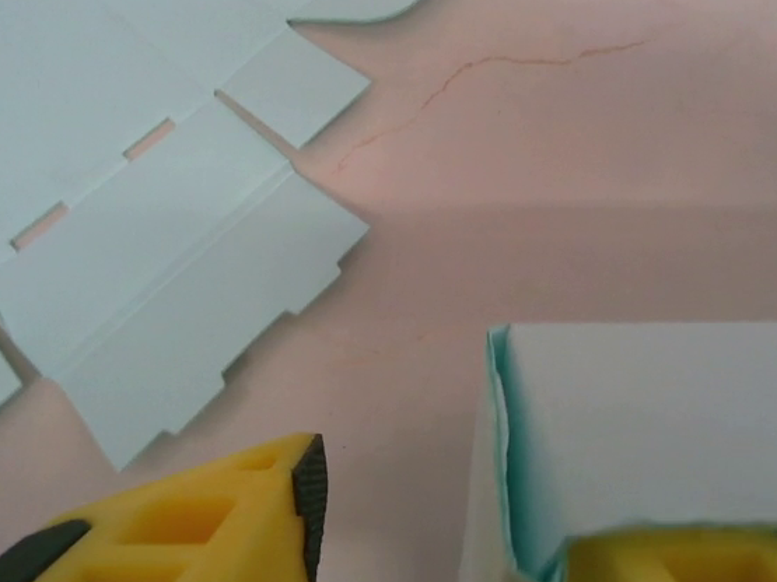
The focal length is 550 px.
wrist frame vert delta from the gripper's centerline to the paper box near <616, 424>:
Up by 1 inch
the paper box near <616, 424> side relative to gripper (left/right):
Right
